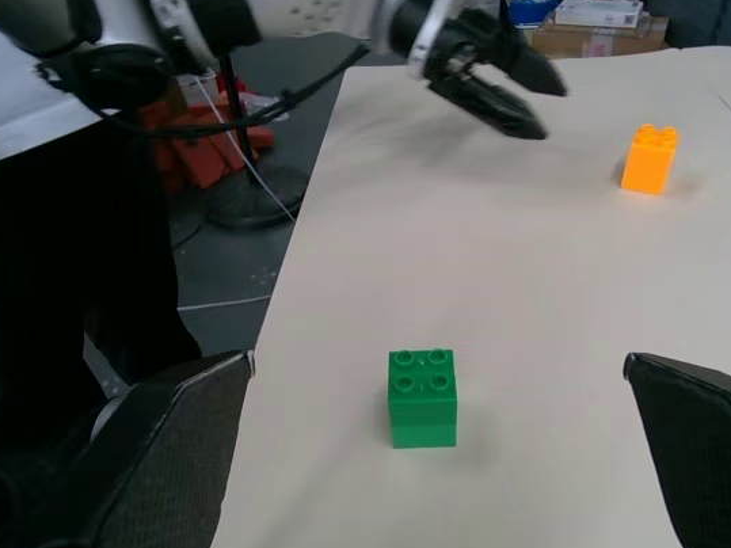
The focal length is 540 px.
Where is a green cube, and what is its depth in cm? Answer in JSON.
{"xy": [423, 396], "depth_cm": 23.0}
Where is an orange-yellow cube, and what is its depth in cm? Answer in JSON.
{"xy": [650, 159], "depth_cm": 39.3}
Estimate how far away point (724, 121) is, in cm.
49.8
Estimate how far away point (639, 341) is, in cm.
29.7
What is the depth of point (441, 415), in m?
0.24
